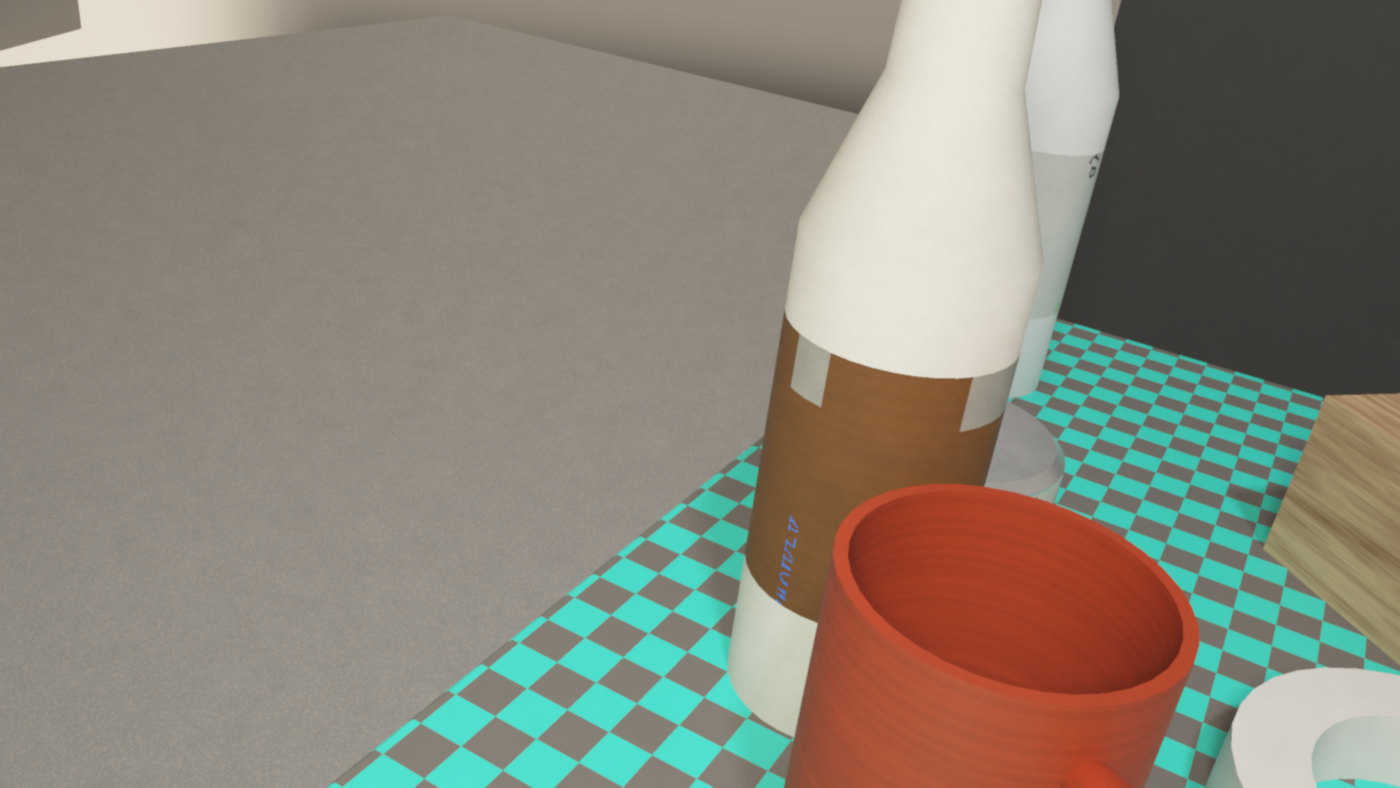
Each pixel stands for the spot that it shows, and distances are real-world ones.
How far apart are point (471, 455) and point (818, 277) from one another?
1.983 metres

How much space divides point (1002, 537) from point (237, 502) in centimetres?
191.3

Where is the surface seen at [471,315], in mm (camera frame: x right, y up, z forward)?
(-552, 190, 2763)

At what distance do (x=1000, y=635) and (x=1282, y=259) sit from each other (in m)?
0.728

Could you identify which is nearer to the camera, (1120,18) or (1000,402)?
(1000,402)

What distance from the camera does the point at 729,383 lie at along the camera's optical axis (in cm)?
259.8

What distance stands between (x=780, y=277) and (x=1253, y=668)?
2.899 metres

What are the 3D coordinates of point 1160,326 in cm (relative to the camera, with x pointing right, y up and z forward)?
(37.9, 5.6, 94.1)

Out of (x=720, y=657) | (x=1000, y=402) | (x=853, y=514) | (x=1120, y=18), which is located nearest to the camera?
(x=853, y=514)

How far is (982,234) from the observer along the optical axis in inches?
10.00

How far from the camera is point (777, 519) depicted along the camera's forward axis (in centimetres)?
29.9

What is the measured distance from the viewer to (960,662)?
281 mm

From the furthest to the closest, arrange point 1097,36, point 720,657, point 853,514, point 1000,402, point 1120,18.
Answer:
point 1120,18 > point 1097,36 > point 720,657 > point 1000,402 > point 853,514

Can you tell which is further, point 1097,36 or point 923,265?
point 1097,36

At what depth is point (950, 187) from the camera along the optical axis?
25.1cm

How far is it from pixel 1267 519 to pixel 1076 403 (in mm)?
103

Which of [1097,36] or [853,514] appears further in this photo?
[1097,36]

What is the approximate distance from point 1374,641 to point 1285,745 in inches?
4.56

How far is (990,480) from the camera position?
389mm

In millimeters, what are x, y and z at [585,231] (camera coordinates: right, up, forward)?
(-339, 481, 3389)

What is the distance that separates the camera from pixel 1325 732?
311 millimetres

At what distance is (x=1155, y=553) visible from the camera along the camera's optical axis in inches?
16.76

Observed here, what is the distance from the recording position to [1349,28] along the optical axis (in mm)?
805
